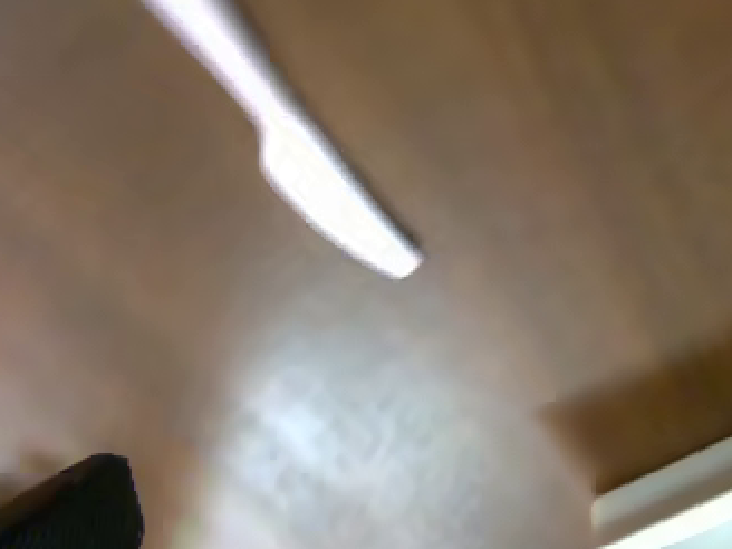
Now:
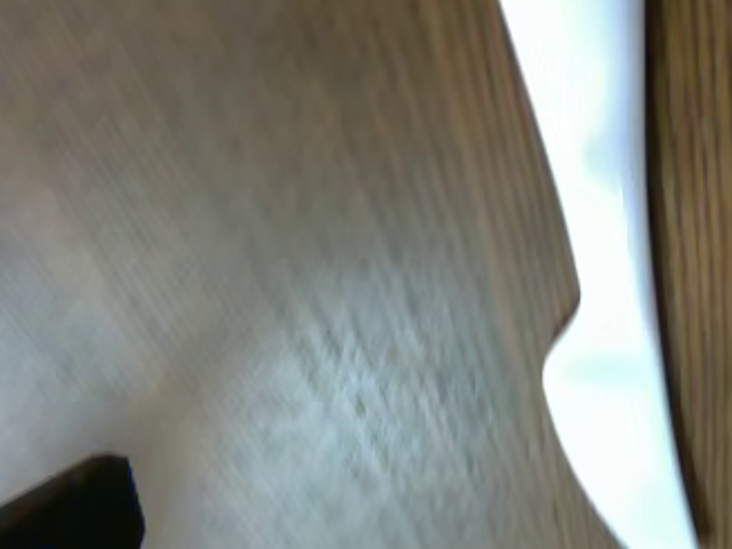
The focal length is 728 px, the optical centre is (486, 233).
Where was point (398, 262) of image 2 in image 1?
[166, 138]
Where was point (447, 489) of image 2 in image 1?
[261, 268]
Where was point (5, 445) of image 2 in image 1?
[20, 336]
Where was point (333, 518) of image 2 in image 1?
[213, 314]
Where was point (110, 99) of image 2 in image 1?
[1, 104]
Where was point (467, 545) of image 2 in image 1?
[292, 303]
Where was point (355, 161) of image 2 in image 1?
[122, 93]
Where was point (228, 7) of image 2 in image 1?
[36, 42]
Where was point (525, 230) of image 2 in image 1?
[213, 99]
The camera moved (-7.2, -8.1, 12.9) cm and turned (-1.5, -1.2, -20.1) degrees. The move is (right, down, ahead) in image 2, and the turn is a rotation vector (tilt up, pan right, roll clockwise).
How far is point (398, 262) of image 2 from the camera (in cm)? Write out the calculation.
Match in image 1: (166, 138)
Lens distortion: small
Without the rotation = (166, 138) rotated by (1.5, 1.2, 20.1) degrees = (237, 18)
Parallax in y = 18 − 262 = -244 px
Pixels from centre = 18 − 233 = -215 px
Depth = (focal length × move down − pixels from centre × move ahead) ÷ parallax = (728 × (-8.1) − (-215) × 12.9) ÷ (-244) = (-5896.8 − (-2773.5)) ÷ (-244) = -3123.3 ÷ (-244) = 12.8 cm
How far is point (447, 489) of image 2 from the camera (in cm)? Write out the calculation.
Match in image 1: (261, 268)
Lens distortion: small
Without the rotation = (261, 268) rotated by (1.5, 1.2, 20.1) degrees = (282, 173)
Parallax in y = 173 − 489 = -316 px
Pixels from centre = 173 − 233 = -60 px
Depth = (focal length × move down − pixels from centre × move ahead) ÷ parallax = (728 × (-8.1) − (-60) × 12.9) ÷ (-316) = (-5896.8 − (-774)) ÷ (-316) = -5122.8 ÷ (-316) = 16.2 cm
